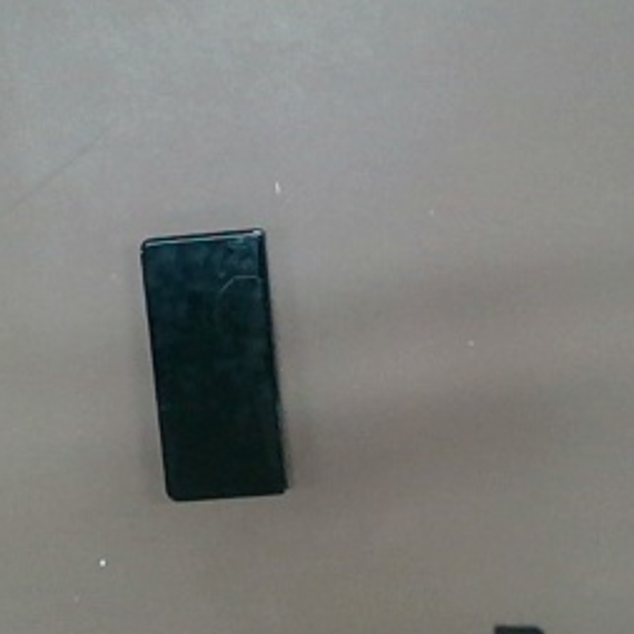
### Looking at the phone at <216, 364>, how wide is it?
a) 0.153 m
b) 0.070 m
b

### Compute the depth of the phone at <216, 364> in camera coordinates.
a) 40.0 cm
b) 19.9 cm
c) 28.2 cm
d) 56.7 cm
d

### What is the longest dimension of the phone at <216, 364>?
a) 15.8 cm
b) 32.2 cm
a

